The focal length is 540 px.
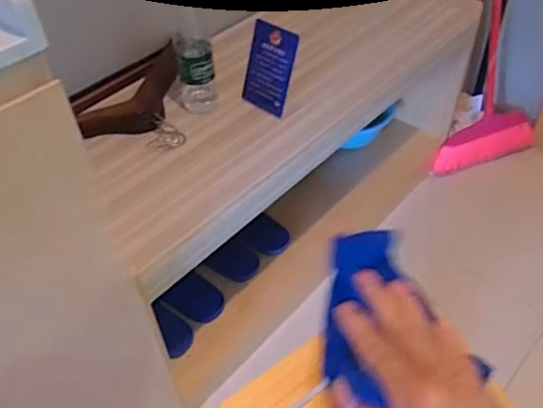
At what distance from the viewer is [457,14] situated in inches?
46.89

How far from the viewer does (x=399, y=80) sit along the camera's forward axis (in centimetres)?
104.4

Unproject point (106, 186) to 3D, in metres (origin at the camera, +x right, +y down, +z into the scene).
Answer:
(-0.255, -0.027, 0.828)

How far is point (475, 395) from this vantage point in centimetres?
28.7

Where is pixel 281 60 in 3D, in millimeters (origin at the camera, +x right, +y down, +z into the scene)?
(17, -247, 927)

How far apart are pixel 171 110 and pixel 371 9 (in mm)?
549

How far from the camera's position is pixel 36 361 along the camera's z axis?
2.071 ft

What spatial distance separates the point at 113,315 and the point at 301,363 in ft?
1.464

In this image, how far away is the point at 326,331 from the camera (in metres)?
0.345

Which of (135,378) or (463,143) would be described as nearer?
(135,378)

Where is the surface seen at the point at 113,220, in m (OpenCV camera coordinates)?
(-0.232, 0.025, 0.789)

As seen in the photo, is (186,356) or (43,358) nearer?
(43,358)

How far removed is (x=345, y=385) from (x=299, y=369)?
31 millimetres

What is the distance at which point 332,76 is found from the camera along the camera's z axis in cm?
104.9

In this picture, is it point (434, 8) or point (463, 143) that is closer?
point (434, 8)

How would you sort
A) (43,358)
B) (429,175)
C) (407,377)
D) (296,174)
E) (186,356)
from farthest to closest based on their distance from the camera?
1. (429,175)
2. (186,356)
3. (296,174)
4. (43,358)
5. (407,377)

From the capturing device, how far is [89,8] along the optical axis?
3.521ft

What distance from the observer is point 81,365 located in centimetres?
69.2

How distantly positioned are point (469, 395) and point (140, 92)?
0.806 meters

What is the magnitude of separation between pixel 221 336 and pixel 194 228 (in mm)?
369

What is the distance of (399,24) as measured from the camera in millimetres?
1195

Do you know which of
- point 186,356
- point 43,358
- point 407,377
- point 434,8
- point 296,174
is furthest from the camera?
point 434,8

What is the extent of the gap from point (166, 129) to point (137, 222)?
0.692 ft
